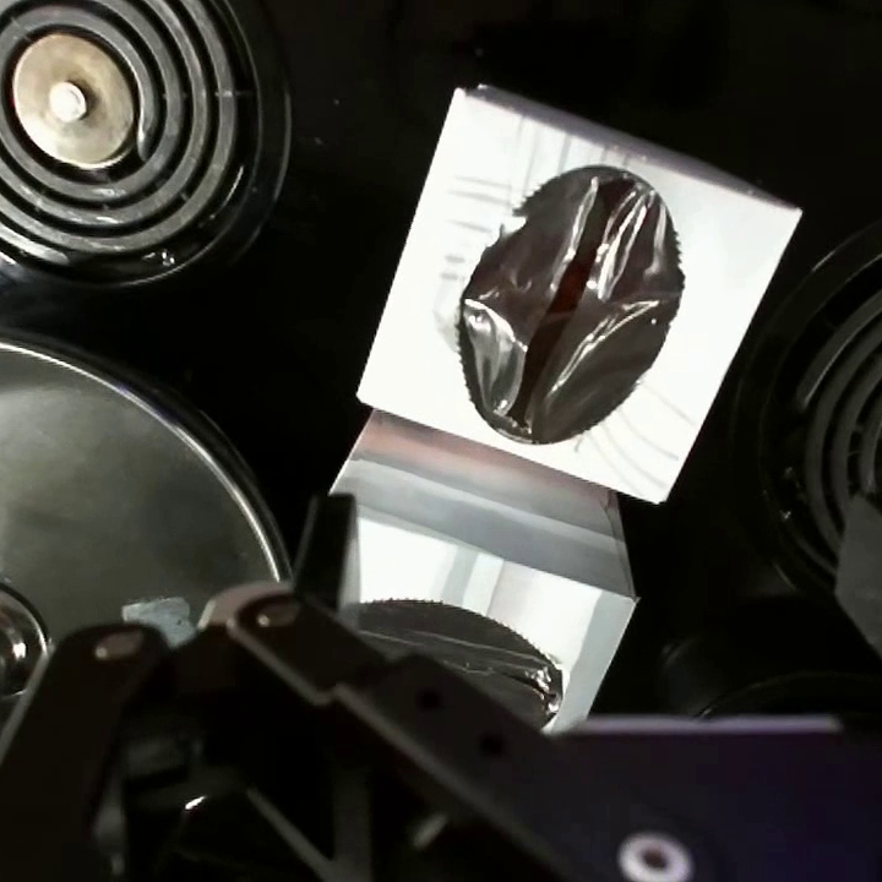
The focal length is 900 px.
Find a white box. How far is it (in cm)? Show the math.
Position in the image: (512, 142)
Endpoints: (408, 239), (735, 351)
Size in pixels = √((735 − 408)² + (351 − 239)²) = 346 px
Real size ≈ 11.0 cm
Depth = focal length × real size ÷ size in pixels = 900 × 11.0 ÷ 346 = 28.6 cm
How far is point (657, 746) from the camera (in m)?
0.096
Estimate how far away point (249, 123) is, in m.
0.389
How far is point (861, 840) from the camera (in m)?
0.083
